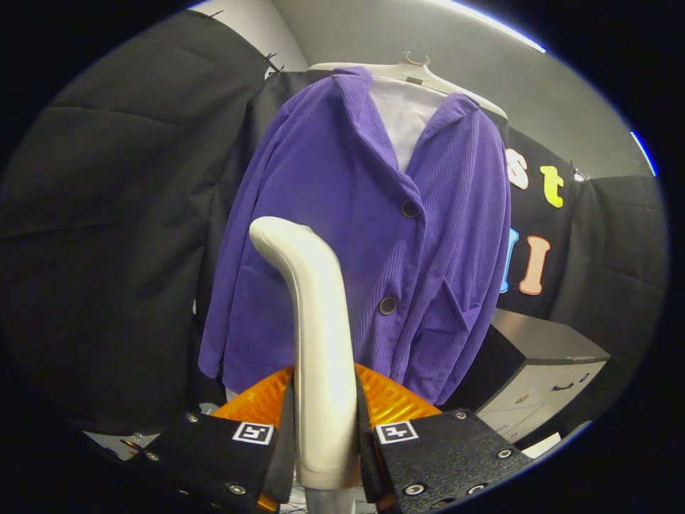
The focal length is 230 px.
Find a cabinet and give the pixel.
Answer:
[547,370]

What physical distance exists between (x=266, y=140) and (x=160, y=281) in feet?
2.122

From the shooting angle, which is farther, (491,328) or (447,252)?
(491,328)

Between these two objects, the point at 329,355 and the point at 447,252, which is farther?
the point at 447,252

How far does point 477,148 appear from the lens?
259 mm

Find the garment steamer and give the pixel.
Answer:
(318, 336)

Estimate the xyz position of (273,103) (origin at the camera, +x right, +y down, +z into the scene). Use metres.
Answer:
(-0.273, -0.752, 0.755)

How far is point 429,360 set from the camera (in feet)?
0.856

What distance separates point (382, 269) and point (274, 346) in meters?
0.172

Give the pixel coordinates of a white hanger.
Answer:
(414, 71)

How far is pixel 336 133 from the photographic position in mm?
245

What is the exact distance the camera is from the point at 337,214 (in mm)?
260

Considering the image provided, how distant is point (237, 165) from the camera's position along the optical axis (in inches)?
28.85

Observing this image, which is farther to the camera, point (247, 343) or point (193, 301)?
point (193, 301)

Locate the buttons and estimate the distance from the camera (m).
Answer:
(410, 209), 0.247 m

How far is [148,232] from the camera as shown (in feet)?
1.747

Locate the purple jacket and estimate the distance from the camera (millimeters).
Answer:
(362,236), 259 millimeters

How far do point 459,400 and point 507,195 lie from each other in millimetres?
442

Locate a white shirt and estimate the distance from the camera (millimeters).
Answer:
(405, 121), 273 millimeters

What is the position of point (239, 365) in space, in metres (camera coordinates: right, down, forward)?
(-0.143, 0.174, 0.272)

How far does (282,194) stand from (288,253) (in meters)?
0.145

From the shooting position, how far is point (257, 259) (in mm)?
262

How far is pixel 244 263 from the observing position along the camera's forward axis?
26.7 centimetres
